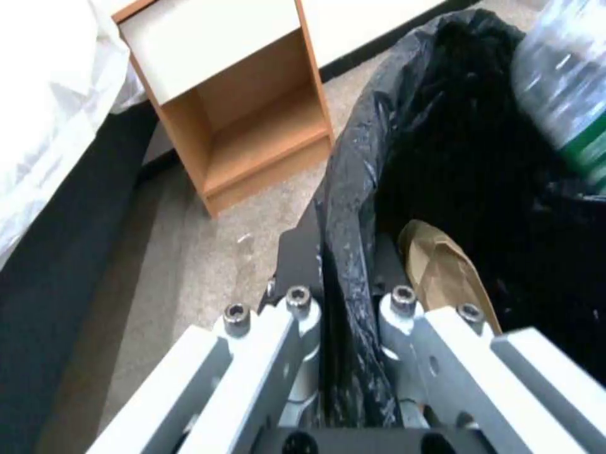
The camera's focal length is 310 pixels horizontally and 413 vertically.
**Question:** What distance separates the point at 158,177 from the camera? Report lengths in cm. Just the number.
**Answer:** 120.4

**Question:** What distance separates the point at 115,63 from the camera? Report lengths in cm. Just the number.
**Answer:** 61.0

**Question:** What distance separates the point at 125,96 from the camera? Report lengths in cm. Just the number.
**Answer:** 74.4

**Question:** What distance separates the point at 331,40 from the camera? Report lengths in cm. Just the number.
**Answer:** 109.7

**Question:** What distance separates the point at 45,164 from the camera? Report lengths in cm. Just the number.
**Answer:** 44.7

